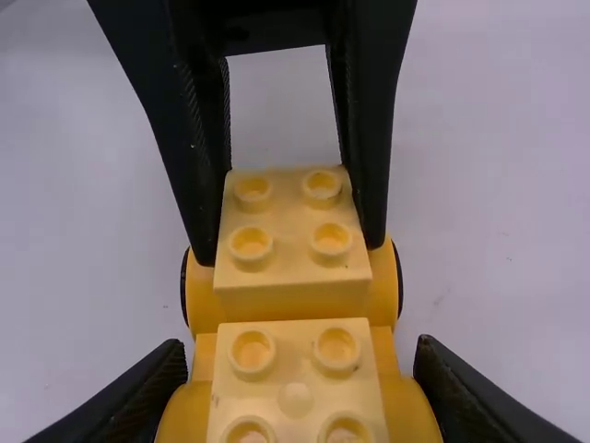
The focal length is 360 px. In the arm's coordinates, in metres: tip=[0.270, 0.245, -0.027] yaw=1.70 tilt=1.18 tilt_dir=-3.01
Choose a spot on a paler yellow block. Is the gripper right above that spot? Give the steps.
Paler yellow block: pixel (298, 380)
Spot straight below the gripper: (298, 358)
Offset right in the picture ≈ 0.000 m
Offset up in the picture ≈ -0.014 m
Picture right, in the arm's axes = (cos(yaw), sin(yaw)) = (cos(1.70), sin(1.70)) = (-0.129, 0.992)
Picture up, in the arm's axes = (-sin(yaw), cos(yaw)) = (-0.992, -0.129)
Move = offset right · picture right + offset up · picture up = 0.000 · (-0.129, 0.992) + (-0.014) · (-0.992, -0.129) = (0.014, 0.002) m
New position = tip + move = (0.270, 0.245) + (0.014, 0.002) = (0.284, 0.247) m
Length of the move = √(0.014² + 0.002²) = 0.014 m
Lined up (within 0.02 m)? 0.014 < 0.02, so yes
